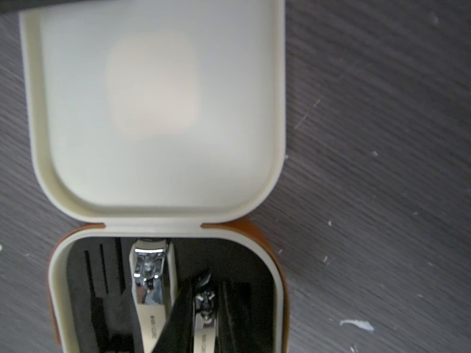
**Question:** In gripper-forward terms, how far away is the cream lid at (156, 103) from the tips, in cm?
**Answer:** 2.3 centimetres.

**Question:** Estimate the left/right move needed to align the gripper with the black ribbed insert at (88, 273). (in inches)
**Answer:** Left by 2.4 inches.

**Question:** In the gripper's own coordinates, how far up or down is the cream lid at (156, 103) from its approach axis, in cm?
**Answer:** Up by 7.5 centimetres.

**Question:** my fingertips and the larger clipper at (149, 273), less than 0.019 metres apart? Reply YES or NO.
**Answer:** NO.

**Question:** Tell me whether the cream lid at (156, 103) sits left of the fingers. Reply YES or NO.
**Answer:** YES.

